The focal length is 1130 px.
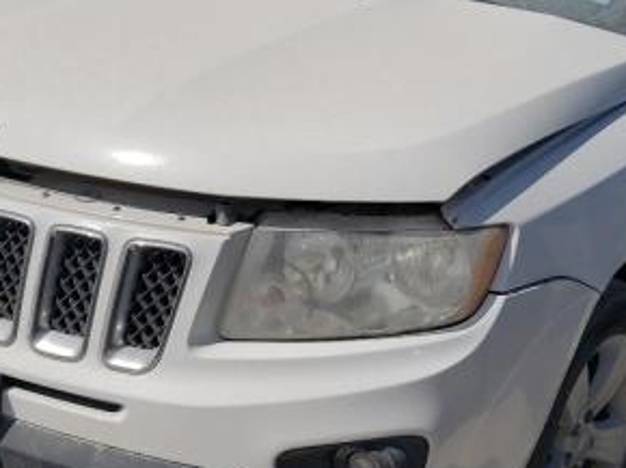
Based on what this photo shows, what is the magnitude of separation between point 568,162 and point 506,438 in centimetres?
58

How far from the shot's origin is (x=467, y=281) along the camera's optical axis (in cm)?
204

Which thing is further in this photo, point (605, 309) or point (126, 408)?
point (605, 309)

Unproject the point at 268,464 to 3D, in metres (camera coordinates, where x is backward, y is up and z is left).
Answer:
(-1.99, -0.41, 0.08)

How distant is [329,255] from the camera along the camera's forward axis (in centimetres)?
203

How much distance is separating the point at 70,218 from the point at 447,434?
2.59 ft

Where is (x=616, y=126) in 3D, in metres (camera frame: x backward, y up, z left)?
(-2.48, 0.24, -0.68)

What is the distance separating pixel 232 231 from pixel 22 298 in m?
0.43

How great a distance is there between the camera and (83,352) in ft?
6.86

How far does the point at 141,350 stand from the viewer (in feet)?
6.80

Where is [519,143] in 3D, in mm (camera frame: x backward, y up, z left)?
(-2189, 177, -404)

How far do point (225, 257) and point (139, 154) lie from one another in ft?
0.82

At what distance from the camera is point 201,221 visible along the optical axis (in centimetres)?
204

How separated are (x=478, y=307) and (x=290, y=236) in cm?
36

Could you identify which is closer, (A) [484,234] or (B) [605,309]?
(A) [484,234]

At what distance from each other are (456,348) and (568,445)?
28.4 inches

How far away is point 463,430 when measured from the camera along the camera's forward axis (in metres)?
2.03

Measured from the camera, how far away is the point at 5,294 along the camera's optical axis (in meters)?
2.20

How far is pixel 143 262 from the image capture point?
6.75ft

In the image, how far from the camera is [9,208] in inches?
85.5
